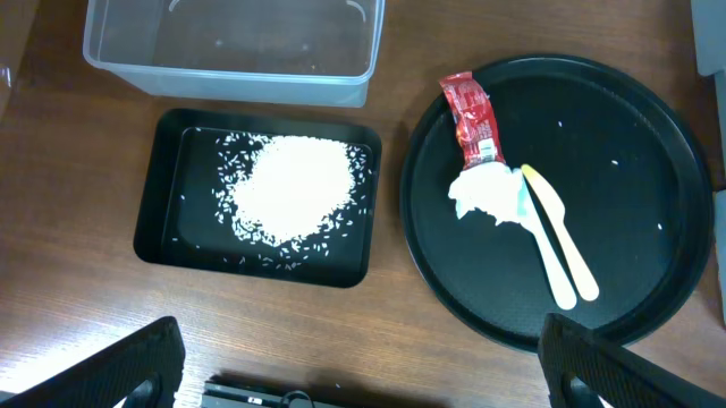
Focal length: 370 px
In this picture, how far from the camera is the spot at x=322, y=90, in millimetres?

It's about 406 mm away.

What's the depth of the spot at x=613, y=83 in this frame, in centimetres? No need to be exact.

46 cm or so.

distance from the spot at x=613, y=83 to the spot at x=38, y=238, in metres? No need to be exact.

My estimate is 0.75 m.

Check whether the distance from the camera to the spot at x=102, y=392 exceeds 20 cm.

No.

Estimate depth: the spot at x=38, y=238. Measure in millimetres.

The depth is 459 mm.

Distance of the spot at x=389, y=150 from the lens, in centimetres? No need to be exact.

47 cm or so.

